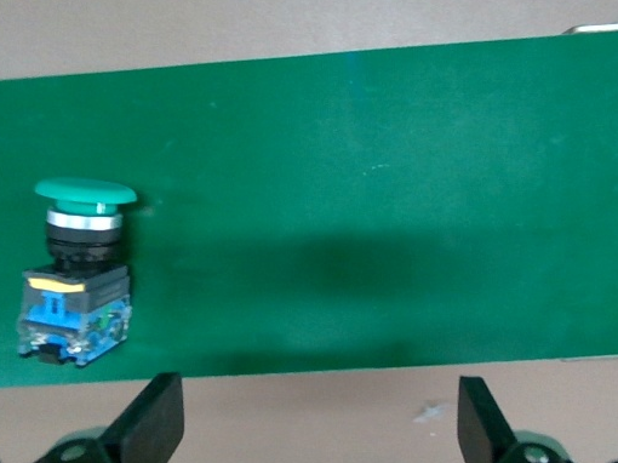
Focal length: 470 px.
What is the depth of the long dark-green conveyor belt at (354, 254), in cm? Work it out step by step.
Physical size: about 14.6 cm
Edge pixels: (344, 53), (360, 367)
Size in pixels = sqrt((360 - 344)^2 + (367 - 53)^2) = 314 px
Distance = focal length * physical size / size in pixels = 470 * 14.6 / 314 = 21.9 cm
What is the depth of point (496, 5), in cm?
26.8
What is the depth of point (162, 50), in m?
0.28
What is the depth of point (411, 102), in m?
0.21
